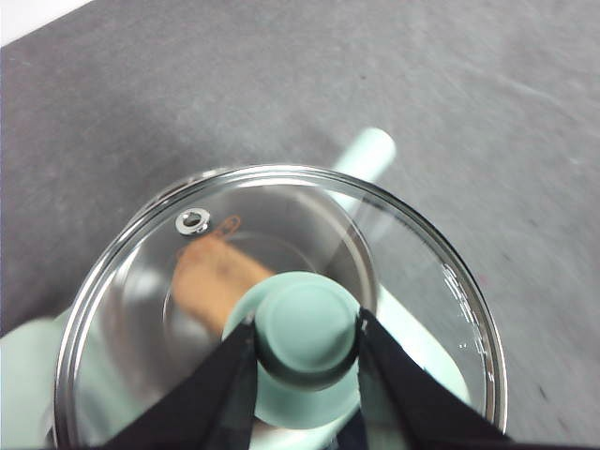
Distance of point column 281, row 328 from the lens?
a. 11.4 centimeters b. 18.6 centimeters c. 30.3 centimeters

a. 11.4 centimeters

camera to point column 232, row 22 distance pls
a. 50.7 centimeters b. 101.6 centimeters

a. 50.7 centimeters

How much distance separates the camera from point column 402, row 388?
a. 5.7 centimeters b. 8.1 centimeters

b. 8.1 centimeters

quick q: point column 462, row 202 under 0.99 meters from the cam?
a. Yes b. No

a. Yes

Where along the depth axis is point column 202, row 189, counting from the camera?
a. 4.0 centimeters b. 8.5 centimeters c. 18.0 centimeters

c. 18.0 centimeters

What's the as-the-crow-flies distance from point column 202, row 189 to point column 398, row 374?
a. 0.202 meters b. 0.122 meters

b. 0.122 meters

